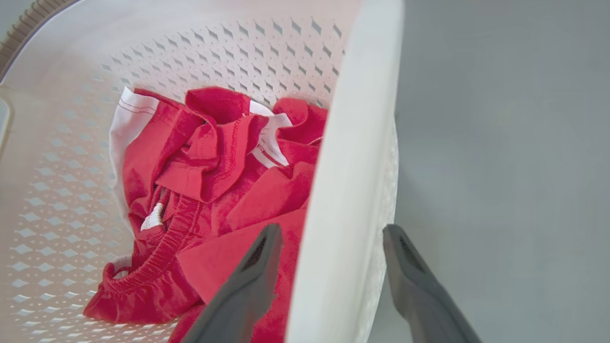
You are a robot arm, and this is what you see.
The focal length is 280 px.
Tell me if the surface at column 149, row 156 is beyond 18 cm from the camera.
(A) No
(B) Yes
B
